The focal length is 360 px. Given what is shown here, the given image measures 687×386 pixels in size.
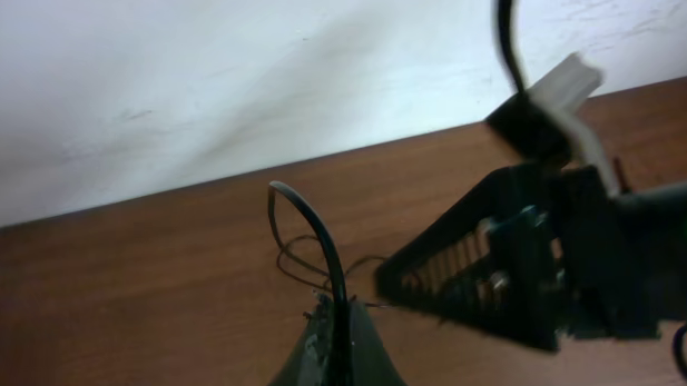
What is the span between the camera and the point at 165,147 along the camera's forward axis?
48.6 centimetres

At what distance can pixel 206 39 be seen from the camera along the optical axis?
0.355 metres

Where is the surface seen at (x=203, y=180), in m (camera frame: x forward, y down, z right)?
(0.576, -0.019, -0.222)

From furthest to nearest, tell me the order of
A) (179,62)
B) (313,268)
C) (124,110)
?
(313,268) > (124,110) > (179,62)

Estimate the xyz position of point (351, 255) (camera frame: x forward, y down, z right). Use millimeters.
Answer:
(507, 87, 11)

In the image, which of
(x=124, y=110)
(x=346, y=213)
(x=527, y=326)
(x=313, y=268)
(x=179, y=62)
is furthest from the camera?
(x=346, y=213)

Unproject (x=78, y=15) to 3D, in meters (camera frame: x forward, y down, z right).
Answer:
(0.311, -0.154, -0.228)

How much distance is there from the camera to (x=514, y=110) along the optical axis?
0.635 ft

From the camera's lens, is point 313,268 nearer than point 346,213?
Yes

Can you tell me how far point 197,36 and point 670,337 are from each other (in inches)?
25.11

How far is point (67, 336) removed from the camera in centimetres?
48.7

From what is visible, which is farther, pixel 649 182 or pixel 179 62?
pixel 649 182

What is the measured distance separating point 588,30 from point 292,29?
0.378 metres

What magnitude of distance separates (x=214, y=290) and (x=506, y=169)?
17.99 inches

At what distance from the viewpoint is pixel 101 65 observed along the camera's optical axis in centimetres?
35.7

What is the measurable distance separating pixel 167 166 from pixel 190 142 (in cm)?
6.5

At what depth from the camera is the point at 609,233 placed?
0.445ft

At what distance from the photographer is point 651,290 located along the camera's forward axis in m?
0.141

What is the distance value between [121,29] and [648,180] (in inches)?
27.32

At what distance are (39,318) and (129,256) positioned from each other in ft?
0.449

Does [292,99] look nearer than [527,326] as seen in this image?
No

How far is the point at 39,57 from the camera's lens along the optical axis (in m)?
0.338

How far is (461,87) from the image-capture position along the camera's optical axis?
502mm
